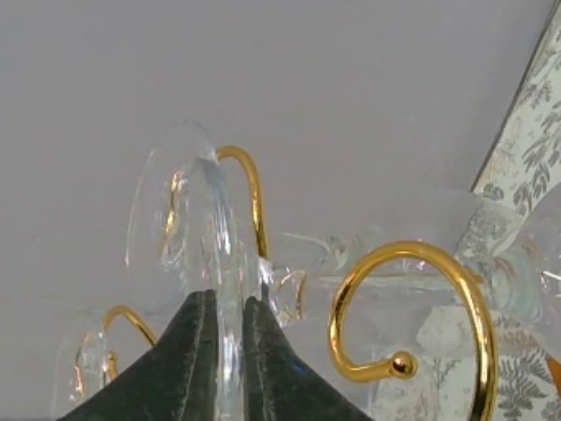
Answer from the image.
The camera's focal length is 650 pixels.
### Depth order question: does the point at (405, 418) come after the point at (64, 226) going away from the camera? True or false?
true

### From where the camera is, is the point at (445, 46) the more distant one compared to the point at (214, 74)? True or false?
true

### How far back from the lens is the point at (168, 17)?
16.8 inches

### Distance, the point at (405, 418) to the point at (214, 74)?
13.5 inches

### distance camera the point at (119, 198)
18.1 inches

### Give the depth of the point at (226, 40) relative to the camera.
17.8 inches

